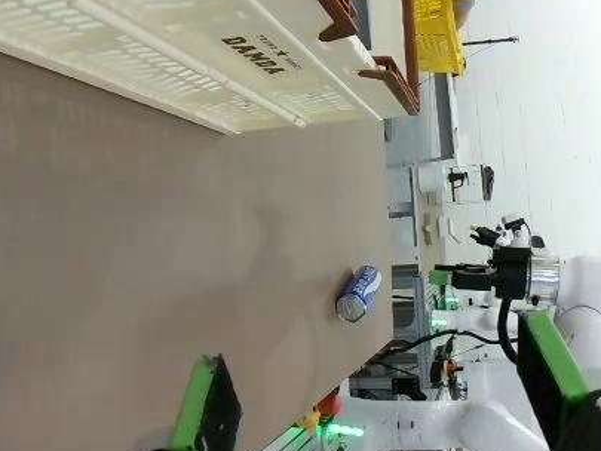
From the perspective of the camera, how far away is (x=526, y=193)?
4.444 meters

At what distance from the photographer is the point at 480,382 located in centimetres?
283.7

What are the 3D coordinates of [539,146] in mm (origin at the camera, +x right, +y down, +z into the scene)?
(2100, -683, 4385)

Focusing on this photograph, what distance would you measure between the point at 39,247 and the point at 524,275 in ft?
2.469

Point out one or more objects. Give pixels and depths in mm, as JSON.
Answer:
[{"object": "can", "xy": [355, 294], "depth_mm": 903}]

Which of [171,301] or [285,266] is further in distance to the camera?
[285,266]

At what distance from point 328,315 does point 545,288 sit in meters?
0.365

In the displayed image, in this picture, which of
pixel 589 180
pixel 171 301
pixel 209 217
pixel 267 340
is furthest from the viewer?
pixel 589 180

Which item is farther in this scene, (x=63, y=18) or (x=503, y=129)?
(x=503, y=129)

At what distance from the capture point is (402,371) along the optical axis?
9.339ft

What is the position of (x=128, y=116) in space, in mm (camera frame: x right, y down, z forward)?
(-140, -86, 415)

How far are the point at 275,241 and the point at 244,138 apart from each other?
14.0 centimetres

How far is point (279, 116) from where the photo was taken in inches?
19.80

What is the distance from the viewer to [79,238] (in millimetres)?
360

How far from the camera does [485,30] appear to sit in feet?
14.833

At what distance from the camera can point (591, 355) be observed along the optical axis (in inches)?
28.88

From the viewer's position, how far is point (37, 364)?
12.38 inches

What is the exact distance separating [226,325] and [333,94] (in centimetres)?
26.6
